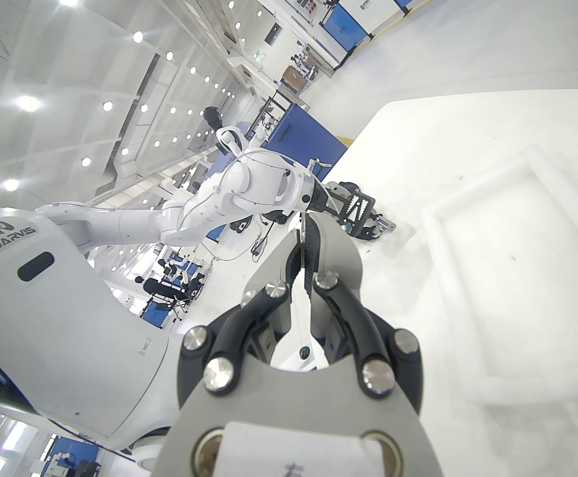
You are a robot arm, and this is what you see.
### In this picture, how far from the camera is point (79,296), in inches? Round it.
around 13 in

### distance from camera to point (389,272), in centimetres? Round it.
around 38 cm

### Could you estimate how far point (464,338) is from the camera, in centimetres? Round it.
around 24 cm

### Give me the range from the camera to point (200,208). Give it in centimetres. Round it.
around 40 cm

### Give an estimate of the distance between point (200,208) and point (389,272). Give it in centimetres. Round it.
around 38 cm

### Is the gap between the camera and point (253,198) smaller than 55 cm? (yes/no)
yes

